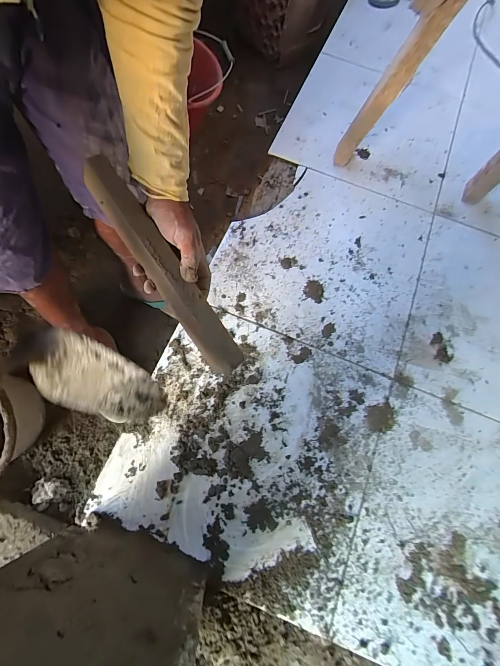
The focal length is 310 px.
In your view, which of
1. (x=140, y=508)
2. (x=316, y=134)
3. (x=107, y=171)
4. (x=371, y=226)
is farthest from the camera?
(x=316, y=134)

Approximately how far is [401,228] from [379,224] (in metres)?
0.062

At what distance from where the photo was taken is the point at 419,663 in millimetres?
536

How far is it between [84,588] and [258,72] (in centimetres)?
166.6

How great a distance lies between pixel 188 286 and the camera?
42.1cm

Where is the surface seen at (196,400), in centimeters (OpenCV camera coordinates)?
(-11.2, 14.4, 66.0)

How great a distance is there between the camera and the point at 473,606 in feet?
1.878

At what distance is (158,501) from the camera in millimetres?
596

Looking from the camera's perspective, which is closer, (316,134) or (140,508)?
(140,508)

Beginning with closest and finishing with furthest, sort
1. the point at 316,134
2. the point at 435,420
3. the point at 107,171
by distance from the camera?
the point at 107,171, the point at 435,420, the point at 316,134

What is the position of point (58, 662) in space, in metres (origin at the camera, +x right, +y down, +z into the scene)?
(-0.164, 0.283, 0.267)

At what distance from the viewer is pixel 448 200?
95.5cm

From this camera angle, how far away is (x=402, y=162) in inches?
37.97

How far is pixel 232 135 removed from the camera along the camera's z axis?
1193mm

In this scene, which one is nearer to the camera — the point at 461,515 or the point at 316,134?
the point at 461,515

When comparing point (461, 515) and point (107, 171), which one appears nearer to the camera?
point (107, 171)

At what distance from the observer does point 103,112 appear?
433 millimetres

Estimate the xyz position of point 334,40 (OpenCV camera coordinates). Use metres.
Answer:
(0.311, -1.074, 1.142)

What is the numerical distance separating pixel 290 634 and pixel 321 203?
975 millimetres

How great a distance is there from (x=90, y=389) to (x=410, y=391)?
641mm

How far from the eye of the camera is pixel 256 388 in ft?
2.220

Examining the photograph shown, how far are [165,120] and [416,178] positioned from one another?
2.858ft

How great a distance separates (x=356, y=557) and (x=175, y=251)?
63.5cm
